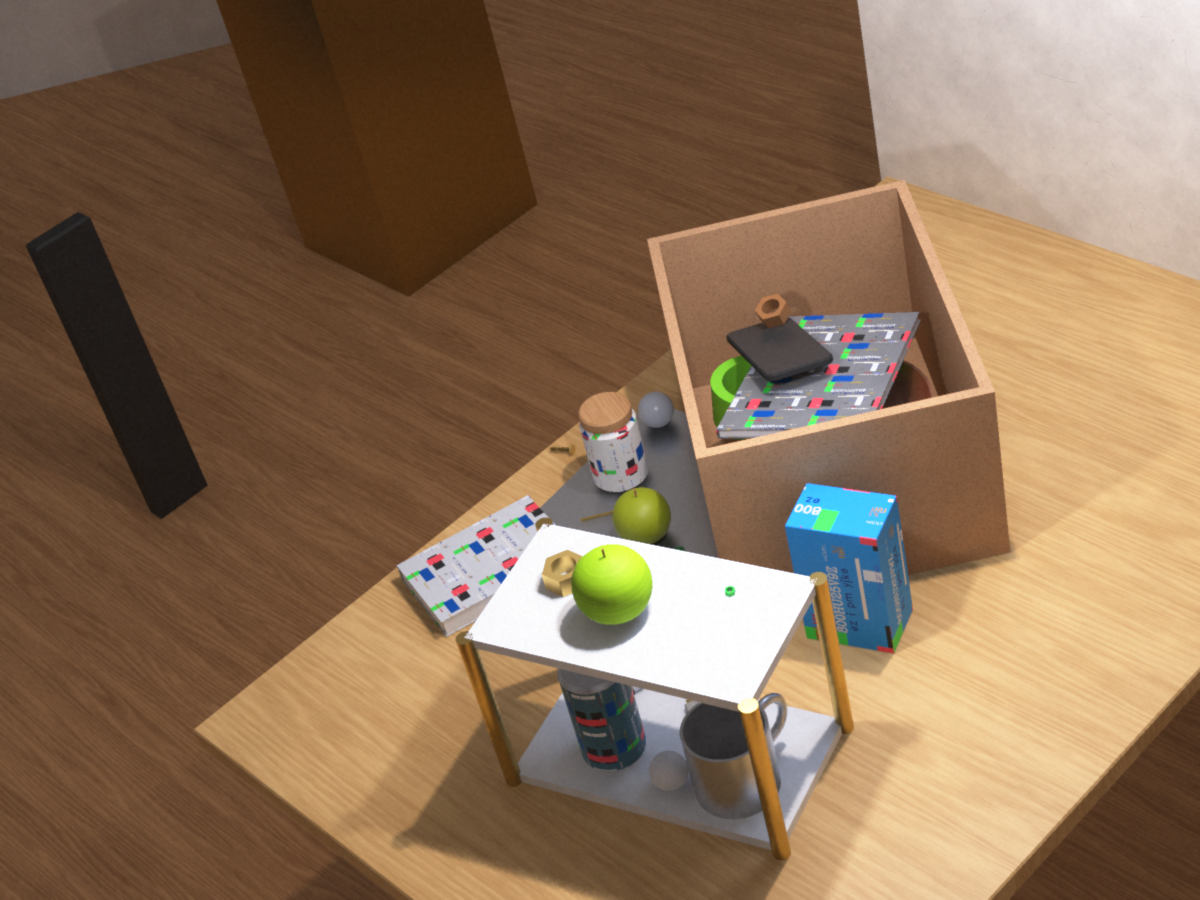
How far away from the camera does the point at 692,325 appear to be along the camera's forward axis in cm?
234.6

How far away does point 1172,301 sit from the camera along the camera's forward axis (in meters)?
2.353

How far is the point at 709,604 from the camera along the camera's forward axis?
1.831m

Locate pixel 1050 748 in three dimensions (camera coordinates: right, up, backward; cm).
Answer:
(42.7, -28.3, -188.8)

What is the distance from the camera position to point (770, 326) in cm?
221.5

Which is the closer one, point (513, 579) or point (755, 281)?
point (513, 579)

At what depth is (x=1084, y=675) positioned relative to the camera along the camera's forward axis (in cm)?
194.7

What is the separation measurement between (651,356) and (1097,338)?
1.348 meters

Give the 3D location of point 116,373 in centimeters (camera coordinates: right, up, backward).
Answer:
(-80.9, 12.8, -333.1)

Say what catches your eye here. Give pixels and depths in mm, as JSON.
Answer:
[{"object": "phone", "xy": [779, 349], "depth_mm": 2153}, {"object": "nut", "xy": [557, 568], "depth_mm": 1896}]

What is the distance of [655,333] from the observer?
363.5 cm

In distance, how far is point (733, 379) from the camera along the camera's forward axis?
2.213 m

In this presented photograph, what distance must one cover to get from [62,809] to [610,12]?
7.792 feet

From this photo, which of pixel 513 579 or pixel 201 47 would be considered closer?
pixel 513 579

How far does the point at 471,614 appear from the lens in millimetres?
2172

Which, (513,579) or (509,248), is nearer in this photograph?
(513,579)

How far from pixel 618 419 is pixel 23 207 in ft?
8.694

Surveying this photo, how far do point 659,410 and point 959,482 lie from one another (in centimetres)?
43.8
